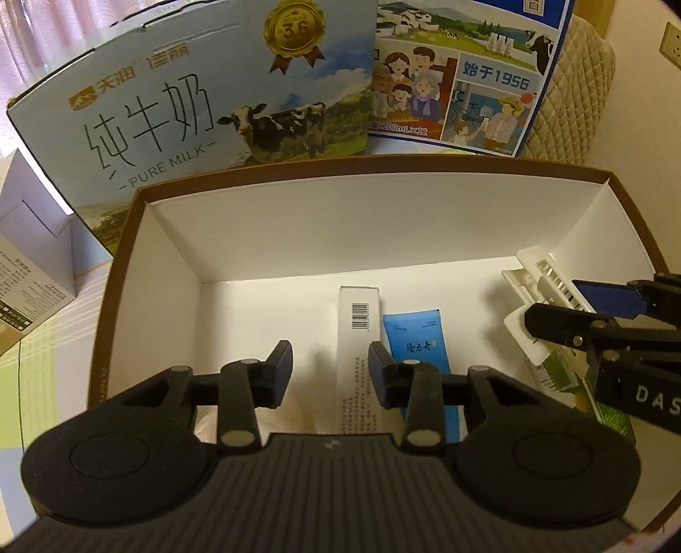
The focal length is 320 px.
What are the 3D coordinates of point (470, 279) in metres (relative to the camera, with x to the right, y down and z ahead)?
(0.119, 0.007, 0.254)

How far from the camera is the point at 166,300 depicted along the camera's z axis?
0.185 meters

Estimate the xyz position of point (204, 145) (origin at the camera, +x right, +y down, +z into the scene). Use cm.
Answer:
(-9.6, -9.4, 21.2)

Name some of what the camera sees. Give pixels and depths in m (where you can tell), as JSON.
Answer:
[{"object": "brown-rimmed cardboard box", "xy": [341, 164], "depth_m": 0.167}, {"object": "blue tube", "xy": [415, 340], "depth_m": 0.224}, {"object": "barcode", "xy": [360, 316], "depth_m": 0.199}, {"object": "small white box", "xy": [30, 289]}]

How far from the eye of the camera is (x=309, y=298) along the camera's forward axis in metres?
0.249

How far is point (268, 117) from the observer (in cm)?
22.3

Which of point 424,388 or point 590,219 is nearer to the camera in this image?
point 424,388

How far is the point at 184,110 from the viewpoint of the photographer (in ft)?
0.592

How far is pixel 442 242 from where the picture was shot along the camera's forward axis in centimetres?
23.3

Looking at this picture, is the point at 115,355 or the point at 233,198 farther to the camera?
the point at 233,198

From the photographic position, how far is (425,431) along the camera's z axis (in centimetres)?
6.2

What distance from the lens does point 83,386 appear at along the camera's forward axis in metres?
0.205

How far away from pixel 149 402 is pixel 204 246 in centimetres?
15.0

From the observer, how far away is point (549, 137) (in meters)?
0.468

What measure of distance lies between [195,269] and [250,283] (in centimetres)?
4.7

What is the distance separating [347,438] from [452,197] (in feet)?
0.559

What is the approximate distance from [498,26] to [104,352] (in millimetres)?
384

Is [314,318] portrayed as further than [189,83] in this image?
Yes
